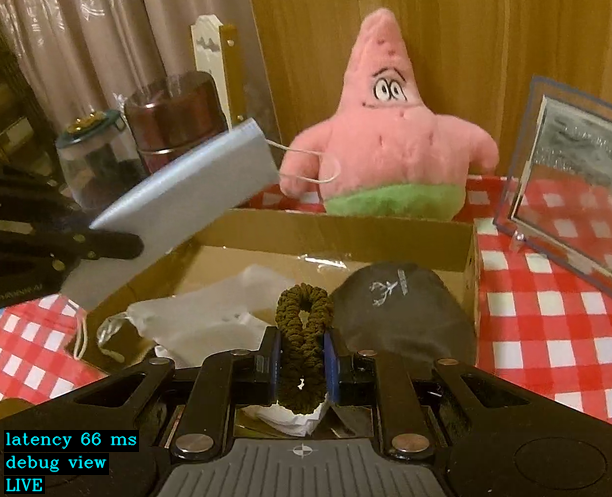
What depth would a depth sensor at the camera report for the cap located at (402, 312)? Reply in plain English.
Looks like 25.5 cm.
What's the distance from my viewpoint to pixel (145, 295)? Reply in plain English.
Depth: 37.0 cm.
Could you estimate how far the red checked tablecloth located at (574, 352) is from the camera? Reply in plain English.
It's about 25.7 cm away.
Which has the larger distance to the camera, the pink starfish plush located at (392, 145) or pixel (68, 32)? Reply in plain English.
It would be pixel (68, 32).
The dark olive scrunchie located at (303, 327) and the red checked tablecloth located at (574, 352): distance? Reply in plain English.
It comes to 27.9 cm.
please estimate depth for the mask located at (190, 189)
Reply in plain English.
Looks like 22.2 cm.
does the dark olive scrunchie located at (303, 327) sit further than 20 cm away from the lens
No.
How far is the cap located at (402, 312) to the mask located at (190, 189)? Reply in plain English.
Straight line: 16.7 cm.
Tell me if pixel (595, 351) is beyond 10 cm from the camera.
Yes.
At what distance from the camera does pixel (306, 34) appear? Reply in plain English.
38.7 cm.
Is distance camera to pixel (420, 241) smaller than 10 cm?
No.
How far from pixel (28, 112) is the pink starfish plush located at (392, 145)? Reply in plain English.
I'd say 223.7 cm.
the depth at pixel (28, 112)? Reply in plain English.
I'd estimate 159.1 cm.
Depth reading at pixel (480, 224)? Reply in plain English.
Looks like 39.1 cm.
